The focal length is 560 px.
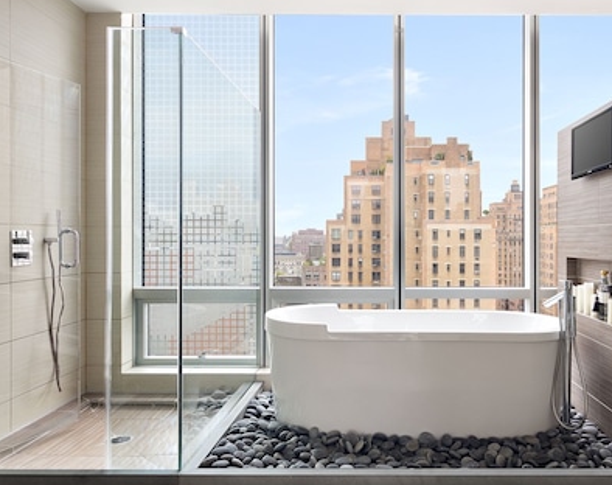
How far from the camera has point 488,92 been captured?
3975mm

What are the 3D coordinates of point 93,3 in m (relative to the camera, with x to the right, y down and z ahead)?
(-1.38, -1.58, 3.81)

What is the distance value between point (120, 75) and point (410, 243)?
2386 millimetres

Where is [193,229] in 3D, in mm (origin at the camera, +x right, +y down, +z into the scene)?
(-507, -66, 2656)

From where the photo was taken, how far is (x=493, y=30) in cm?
394

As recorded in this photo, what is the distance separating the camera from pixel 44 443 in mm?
2865

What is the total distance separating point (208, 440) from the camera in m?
2.91

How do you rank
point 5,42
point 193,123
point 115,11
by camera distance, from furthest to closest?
point 115,11
point 5,42
point 193,123

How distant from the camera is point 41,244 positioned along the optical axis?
3004mm

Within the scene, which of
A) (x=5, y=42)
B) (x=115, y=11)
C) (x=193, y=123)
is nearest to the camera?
(x=193, y=123)

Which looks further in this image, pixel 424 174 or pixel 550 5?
pixel 424 174

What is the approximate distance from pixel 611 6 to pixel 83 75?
3524 millimetres

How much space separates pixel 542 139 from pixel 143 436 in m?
3.21

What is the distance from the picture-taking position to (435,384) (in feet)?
9.22

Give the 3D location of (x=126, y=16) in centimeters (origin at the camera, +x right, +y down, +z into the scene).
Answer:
(-124, -159, 403)

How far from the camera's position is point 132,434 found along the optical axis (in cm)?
258

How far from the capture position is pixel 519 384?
2780 mm

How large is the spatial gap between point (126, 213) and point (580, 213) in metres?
2.45

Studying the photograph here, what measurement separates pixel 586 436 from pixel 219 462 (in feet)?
6.10

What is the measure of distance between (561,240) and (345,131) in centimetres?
170

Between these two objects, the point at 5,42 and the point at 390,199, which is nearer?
the point at 5,42

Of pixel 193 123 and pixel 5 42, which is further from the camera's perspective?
pixel 5 42

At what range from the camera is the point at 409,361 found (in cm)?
281
